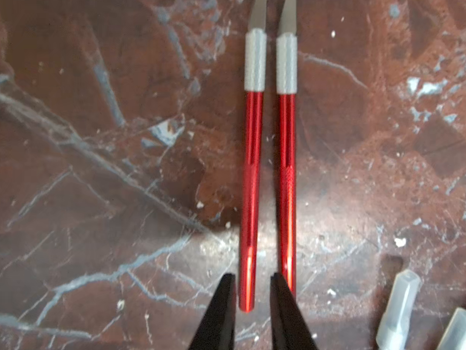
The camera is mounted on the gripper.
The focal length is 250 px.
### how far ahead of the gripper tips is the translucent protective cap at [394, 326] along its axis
11 millimetres

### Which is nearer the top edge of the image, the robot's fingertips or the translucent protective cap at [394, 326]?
the robot's fingertips

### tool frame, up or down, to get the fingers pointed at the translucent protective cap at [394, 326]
down

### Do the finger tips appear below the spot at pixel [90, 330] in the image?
no

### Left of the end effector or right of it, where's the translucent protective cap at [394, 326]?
right

